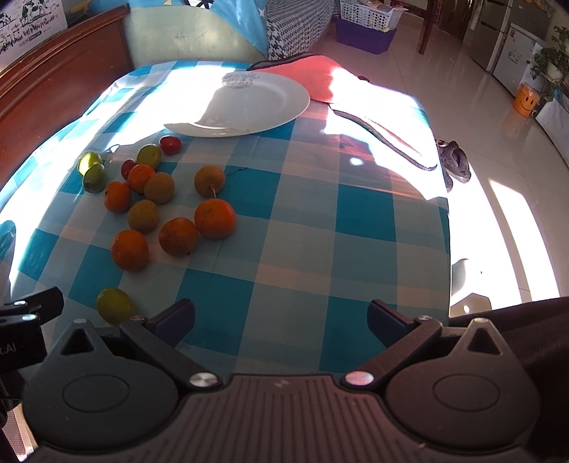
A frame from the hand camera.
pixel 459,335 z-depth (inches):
2.8
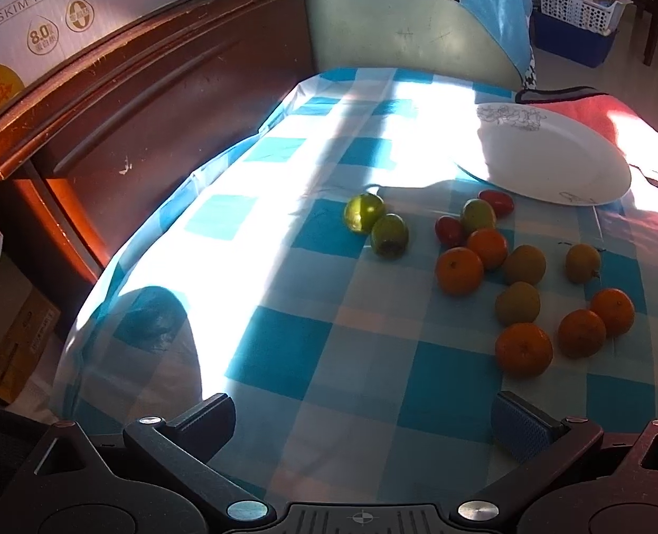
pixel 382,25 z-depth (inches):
19.3
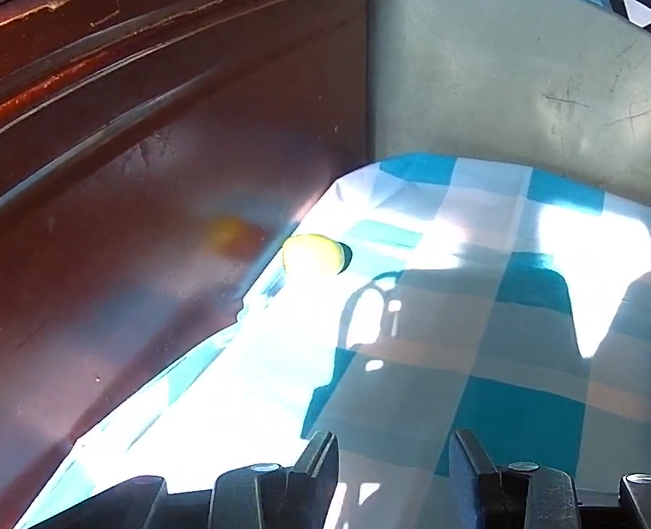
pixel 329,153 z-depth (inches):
14.4
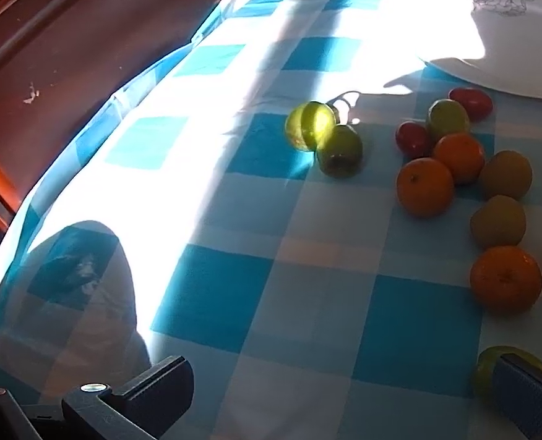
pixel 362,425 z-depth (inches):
7.4
